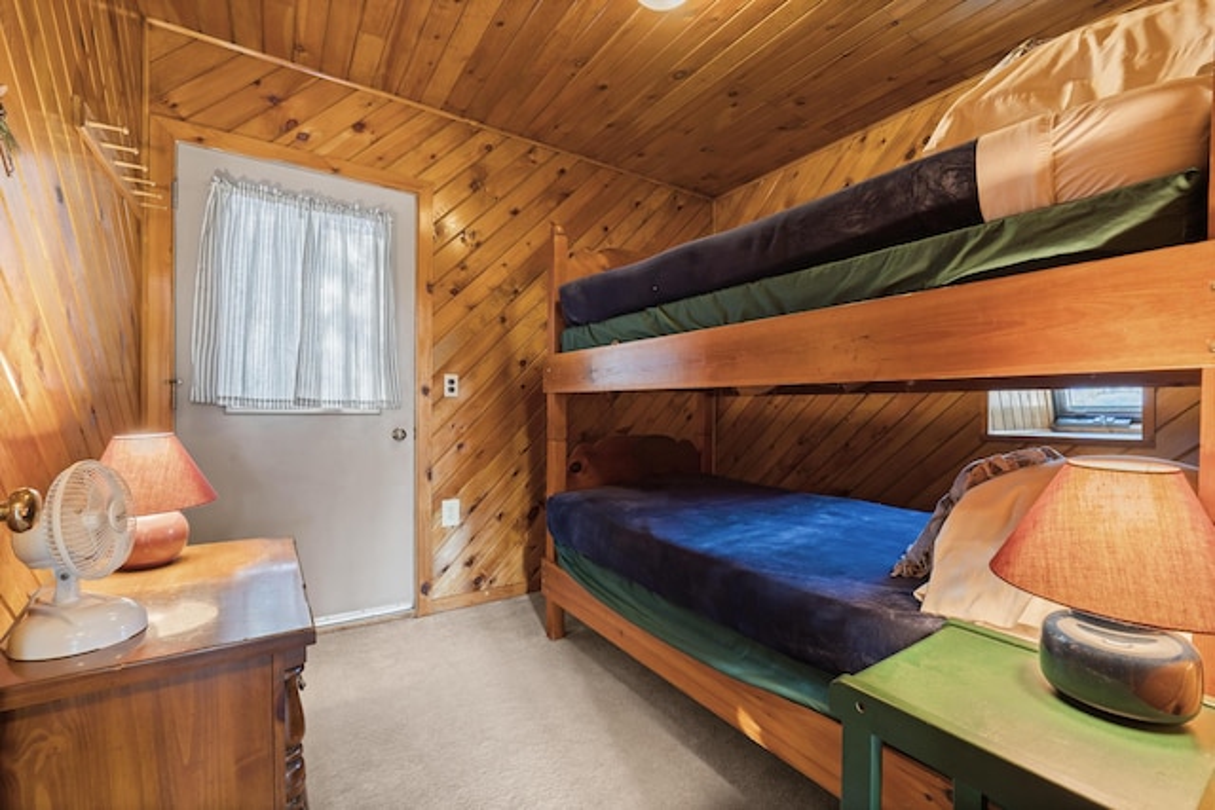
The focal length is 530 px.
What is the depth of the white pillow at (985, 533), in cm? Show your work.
Edge pixels: (1036, 466), (1036, 640)
Physical size ≈ 34.8 cm
Size in the image = 640 - 466 = 174 px
Depth = focal length · physical size / size in the image = 530 · 34.8 / 174 = 106.0 cm
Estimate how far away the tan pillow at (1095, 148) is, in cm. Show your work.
Edge pixels: (976, 179), (1210, 117)
Physical size ≈ 39.8 cm
Size in the image = √((1210 - 976)² + (179 - 117)²) = 242 px
Depth = focal length · physical size / size in the image = 530 · 39.8 / 242 = 87.2 cm
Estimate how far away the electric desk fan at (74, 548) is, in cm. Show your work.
Edge pixels: (76, 461), (76, 656)
Physical size ≈ 32.2 cm
Size in the image = 656 - 461 = 195 px
Depth = focal length · physical size / size in the image = 530 · 32.2 / 195 = 87.5 cm
